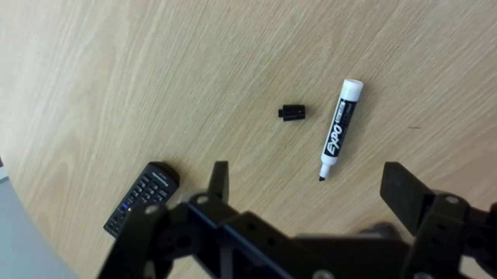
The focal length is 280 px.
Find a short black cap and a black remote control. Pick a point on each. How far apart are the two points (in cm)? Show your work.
Short black cap: pixel (292, 112), depth ≈ 30.5 cm
Black remote control: pixel (141, 194), depth ≈ 39.0 cm
Offset in the image plane ≈ 22.0 cm
Depth offset = 39.0 - 30.5 = 8.5 cm
Straight-line distance = √(offset in the image plane² + depth offset²) = √(22.0² + 8.5²) = 23.6 cm
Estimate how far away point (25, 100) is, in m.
0.41
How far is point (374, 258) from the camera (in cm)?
8.6
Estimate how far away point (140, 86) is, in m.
0.35
